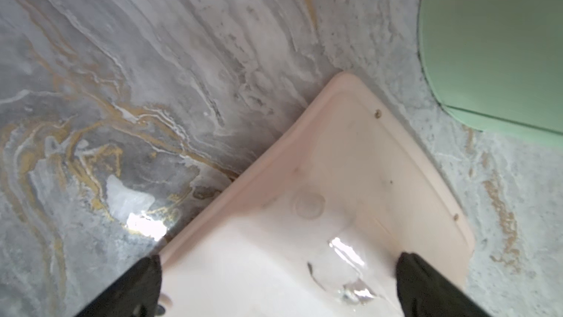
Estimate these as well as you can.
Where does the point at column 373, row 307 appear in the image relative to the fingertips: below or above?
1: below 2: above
1
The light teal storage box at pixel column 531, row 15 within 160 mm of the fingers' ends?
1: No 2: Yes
2
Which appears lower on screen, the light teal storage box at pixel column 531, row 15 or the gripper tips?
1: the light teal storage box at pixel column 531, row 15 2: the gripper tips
2
